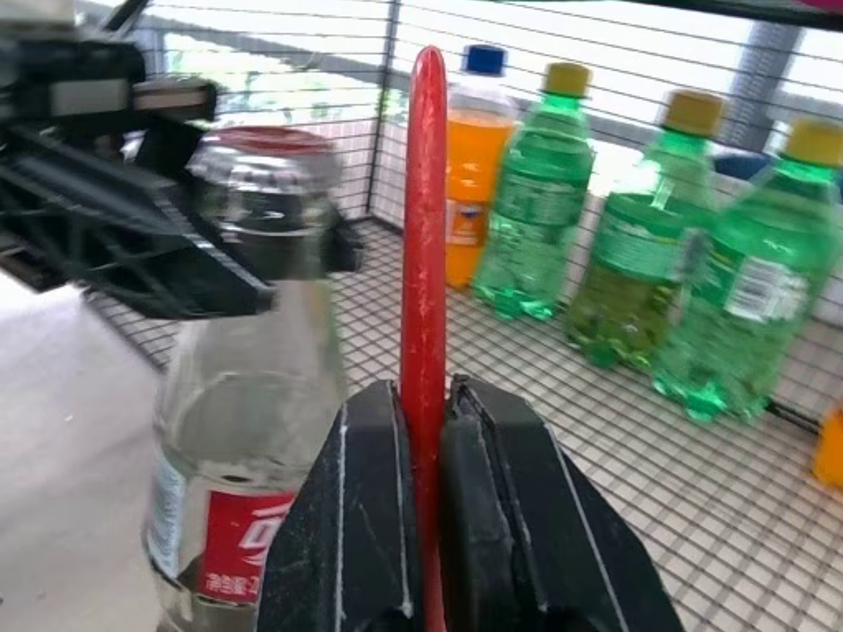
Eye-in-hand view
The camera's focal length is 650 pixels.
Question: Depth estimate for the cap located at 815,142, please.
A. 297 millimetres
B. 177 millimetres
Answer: A

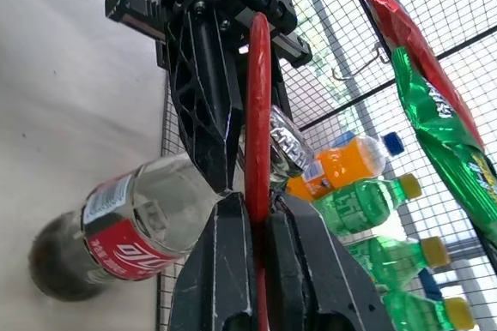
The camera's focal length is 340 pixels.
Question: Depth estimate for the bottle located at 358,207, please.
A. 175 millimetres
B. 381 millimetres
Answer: B

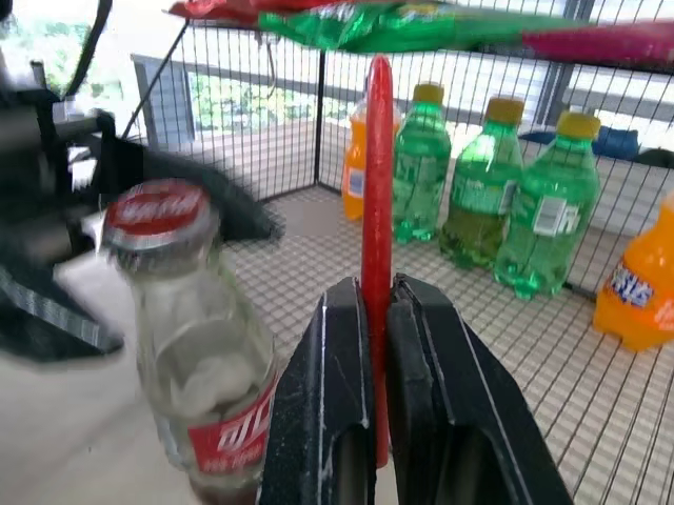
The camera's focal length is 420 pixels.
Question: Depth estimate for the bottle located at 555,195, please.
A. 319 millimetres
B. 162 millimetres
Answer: A

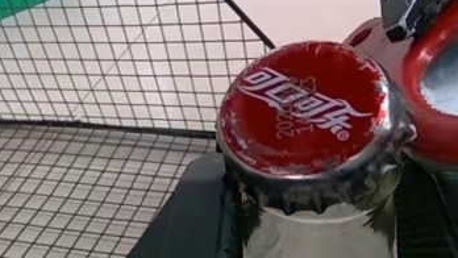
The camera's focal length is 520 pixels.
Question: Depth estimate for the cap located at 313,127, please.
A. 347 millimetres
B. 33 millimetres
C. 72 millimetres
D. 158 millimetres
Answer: C

